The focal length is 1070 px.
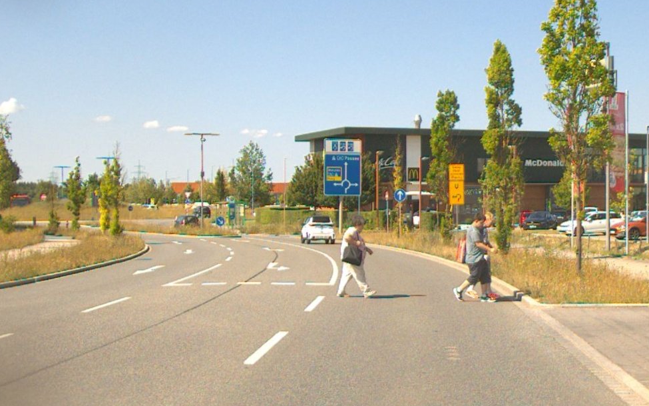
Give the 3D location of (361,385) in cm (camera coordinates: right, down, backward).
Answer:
(33, 158, -979)

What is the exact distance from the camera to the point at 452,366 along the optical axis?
1085cm

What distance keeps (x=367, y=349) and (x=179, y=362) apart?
2357mm

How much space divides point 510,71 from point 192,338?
72.0ft

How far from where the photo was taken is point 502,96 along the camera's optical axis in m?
33.4

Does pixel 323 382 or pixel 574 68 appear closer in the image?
pixel 323 382

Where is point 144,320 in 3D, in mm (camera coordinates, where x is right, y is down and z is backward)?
(-2573, 1605, -15638)

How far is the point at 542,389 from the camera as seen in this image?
9587 millimetres

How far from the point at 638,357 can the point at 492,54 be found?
74.7ft

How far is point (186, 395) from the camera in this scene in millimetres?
9259

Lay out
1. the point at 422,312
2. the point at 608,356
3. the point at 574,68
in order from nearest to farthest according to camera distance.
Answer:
1. the point at 608,356
2. the point at 422,312
3. the point at 574,68

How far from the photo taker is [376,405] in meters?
8.68

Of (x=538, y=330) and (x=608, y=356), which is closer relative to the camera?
(x=608, y=356)

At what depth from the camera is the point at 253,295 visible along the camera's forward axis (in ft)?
65.7

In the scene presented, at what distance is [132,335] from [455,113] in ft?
105

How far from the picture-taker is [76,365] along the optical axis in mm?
10918

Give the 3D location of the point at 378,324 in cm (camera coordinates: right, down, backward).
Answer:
(76, 163, -1514)

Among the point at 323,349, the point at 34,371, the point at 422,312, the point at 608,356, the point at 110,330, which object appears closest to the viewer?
the point at 34,371

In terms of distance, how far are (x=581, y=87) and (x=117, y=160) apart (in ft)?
142

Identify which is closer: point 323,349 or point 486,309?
point 323,349

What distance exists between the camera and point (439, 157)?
44.1 meters

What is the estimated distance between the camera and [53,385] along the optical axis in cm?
967

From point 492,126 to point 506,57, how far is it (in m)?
2.08
